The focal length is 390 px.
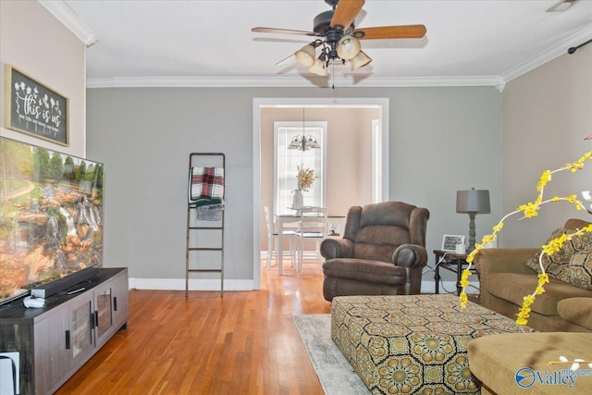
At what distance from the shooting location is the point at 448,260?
14.2ft

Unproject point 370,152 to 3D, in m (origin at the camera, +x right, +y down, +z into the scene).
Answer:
(1.27, -0.77, 6.73)

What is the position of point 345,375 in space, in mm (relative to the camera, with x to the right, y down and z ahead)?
(319, 1147, 2549)

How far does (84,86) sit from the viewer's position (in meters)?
3.48

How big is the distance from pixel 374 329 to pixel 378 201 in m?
3.11

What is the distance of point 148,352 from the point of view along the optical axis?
2.96 m

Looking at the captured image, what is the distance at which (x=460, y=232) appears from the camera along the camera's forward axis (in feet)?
16.3

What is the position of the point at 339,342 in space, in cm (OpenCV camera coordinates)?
(32, 108, 293)

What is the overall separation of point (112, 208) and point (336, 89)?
10.6 ft

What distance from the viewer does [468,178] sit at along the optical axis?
500 cm

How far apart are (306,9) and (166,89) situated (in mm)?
2523

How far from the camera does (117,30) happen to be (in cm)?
354

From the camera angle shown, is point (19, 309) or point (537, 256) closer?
point (19, 309)

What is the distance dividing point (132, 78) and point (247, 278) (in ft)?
9.48

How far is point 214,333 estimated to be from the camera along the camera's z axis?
3.40 metres

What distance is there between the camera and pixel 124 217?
499cm

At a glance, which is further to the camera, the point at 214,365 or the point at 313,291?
the point at 313,291

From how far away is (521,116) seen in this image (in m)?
4.55

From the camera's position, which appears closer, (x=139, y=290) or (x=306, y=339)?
(x=306, y=339)

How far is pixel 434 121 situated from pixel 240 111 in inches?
96.7

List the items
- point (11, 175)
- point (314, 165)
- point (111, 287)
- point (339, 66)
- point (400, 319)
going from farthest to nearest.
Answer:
point (314, 165) > point (339, 66) > point (111, 287) > point (400, 319) > point (11, 175)

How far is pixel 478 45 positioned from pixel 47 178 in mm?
3951

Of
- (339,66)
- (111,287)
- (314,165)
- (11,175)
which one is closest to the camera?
(11,175)
